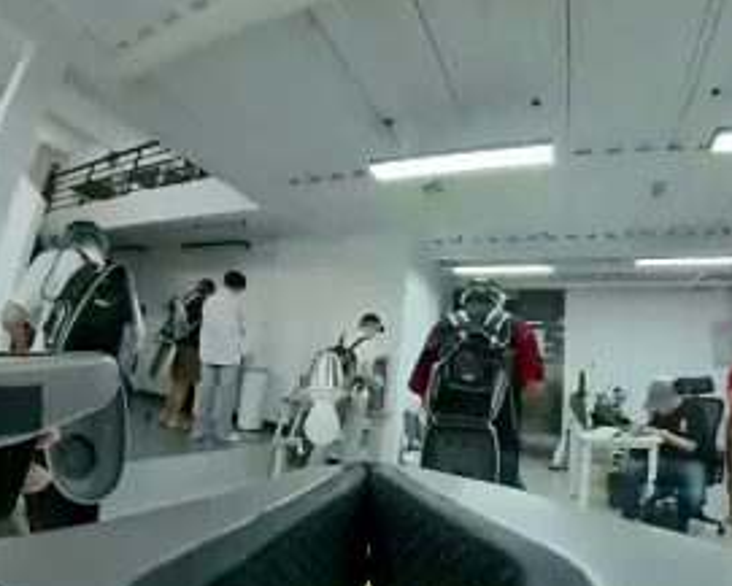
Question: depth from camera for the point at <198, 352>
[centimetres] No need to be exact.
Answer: 397 centimetres.

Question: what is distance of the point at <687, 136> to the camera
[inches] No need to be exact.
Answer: 90 inches.

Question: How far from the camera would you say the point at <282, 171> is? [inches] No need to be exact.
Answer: 144 inches.

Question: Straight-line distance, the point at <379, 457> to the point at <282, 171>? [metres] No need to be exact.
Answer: 3.07 metres.

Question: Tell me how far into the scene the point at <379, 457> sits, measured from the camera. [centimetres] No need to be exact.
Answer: 418 centimetres.

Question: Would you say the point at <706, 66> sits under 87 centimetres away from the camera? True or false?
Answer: False.

